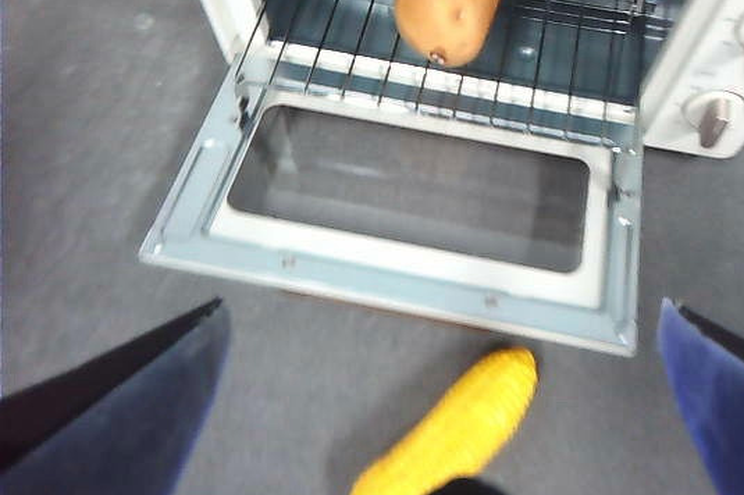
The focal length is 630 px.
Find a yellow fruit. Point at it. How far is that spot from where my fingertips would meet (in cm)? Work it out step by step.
Where the fingertips would meet: pixel (455, 315), depth ≈ 13.4 cm
Yellow fruit: pixel (452, 438), depth ≈ 32.9 cm
Forward = object depth − fingertip depth = 32.9 − 13.4 = 19.5 cm
Right of the fingertips ≈ -0.2 cm
Down from the fingertips ≈ 10.2 cm
Distance = √(forward² + right² + down²) = √(19.5² + (-0.2)² + 10.2²) = 22.0 cm
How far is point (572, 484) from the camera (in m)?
0.360
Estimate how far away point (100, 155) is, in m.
0.442
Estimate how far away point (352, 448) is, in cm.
36.2
